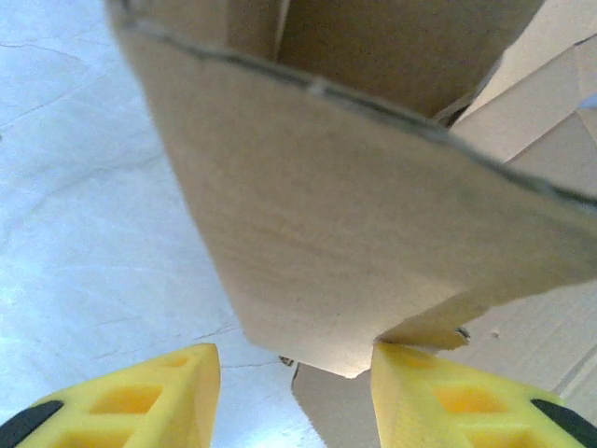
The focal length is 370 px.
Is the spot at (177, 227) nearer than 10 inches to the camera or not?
Yes.
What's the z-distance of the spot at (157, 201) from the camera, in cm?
20.9
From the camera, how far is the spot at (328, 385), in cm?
22.6
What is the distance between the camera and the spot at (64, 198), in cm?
19.7
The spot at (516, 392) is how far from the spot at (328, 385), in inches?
7.0
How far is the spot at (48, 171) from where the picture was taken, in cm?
19.6
